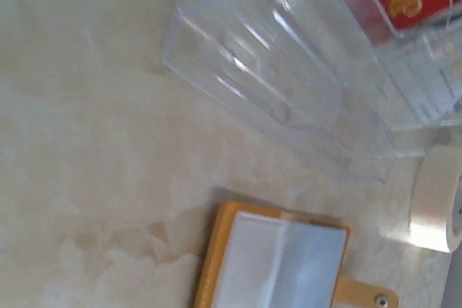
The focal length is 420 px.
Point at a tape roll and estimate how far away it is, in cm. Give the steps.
Location: (443, 192)
Endpoints: (434, 249), (450, 147)
Apparent span = √((450 - 434)² + (249 - 147)²) = 103 px
Real span ≈ 11.1 cm
Depth = focal length · real span / apparent span = 420 · 11.1 / 103 = 45.3 cm
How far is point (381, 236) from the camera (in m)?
0.394
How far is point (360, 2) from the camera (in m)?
0.180
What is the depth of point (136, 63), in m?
0.165
